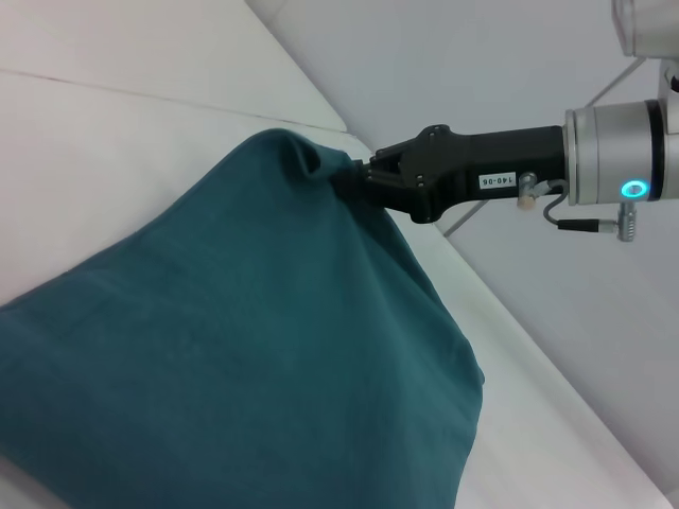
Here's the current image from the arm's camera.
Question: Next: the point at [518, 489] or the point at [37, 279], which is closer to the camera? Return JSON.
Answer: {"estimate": "point at [37, 279]"}

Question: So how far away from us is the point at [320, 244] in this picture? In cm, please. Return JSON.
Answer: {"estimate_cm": 47.1}

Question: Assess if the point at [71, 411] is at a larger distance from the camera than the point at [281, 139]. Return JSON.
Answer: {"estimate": false}

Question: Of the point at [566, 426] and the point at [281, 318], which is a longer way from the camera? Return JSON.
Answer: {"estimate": "point at [566, 426]"}

